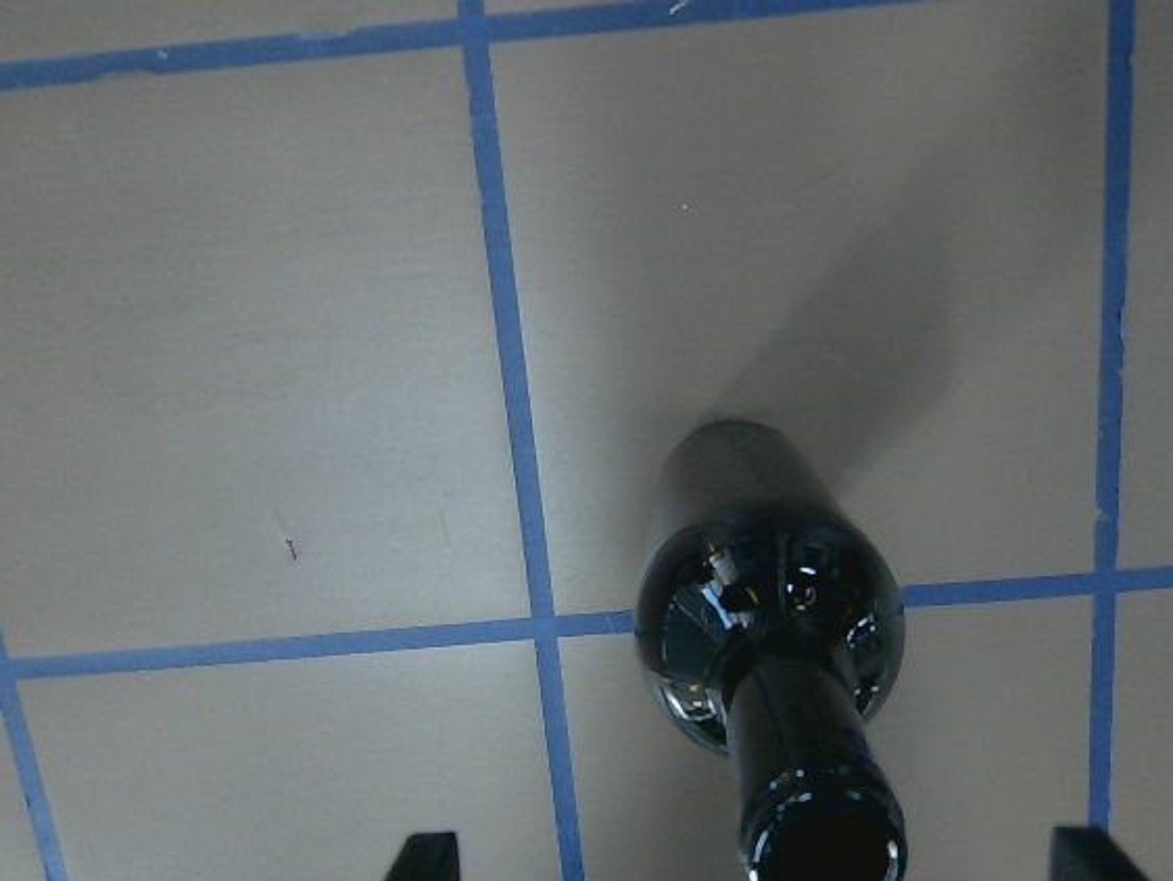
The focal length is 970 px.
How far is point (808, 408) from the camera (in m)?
0.391
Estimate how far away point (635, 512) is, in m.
0.402
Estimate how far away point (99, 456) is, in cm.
39.7
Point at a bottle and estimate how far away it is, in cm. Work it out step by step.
Pixel: (767, 610)
Edges: (679, 725), (903, 612)
Size in the image = √((903 − 679)² + (725 − 612)²) = 251 px
True size ≈ 6.6 cm
Depth = focal length × true size / size in the image = 970 × 6.6 / 251 = 25.5 cm
